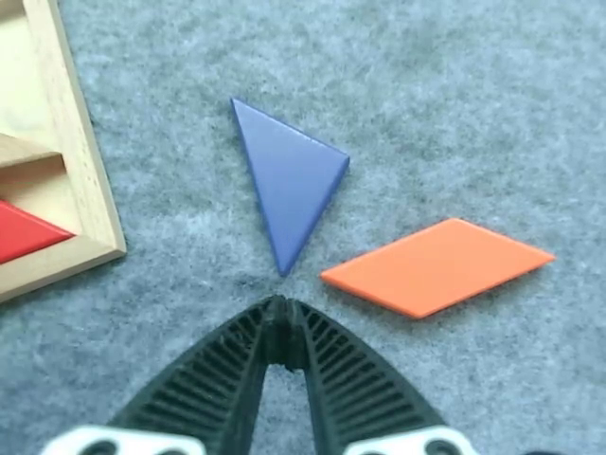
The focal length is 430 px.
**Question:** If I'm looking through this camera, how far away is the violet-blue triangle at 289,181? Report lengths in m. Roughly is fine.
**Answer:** 0.14 metres

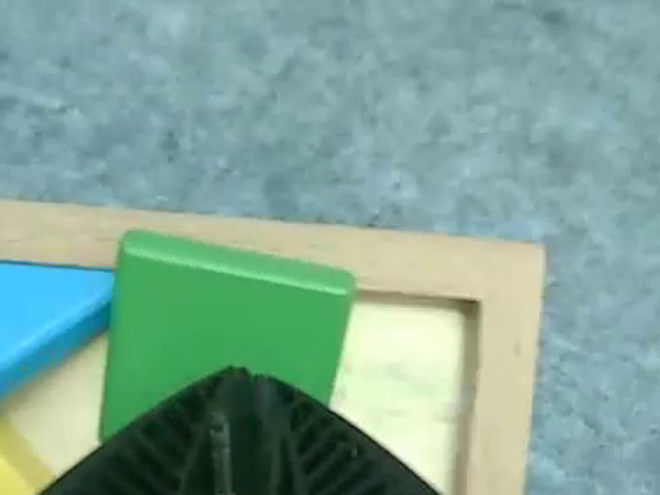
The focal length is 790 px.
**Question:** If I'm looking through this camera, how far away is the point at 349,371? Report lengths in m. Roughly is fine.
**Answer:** 0.13 metres

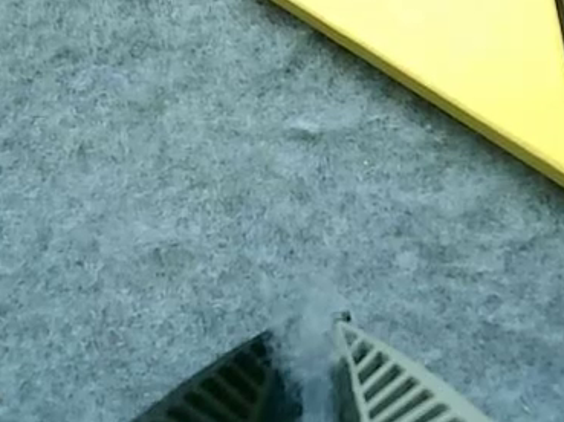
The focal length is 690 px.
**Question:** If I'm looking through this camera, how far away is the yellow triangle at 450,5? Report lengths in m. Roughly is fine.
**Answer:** 0.15 metres

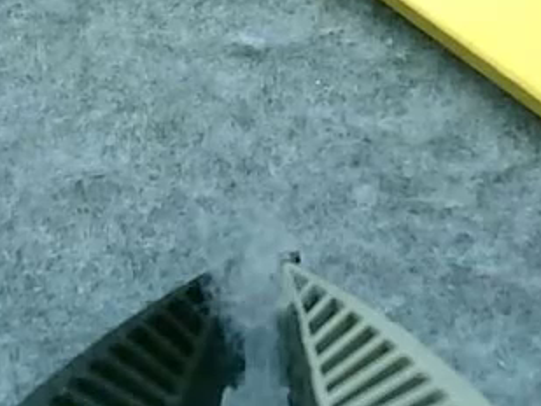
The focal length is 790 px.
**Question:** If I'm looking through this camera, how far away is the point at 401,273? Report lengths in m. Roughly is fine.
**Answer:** 0.14 metres

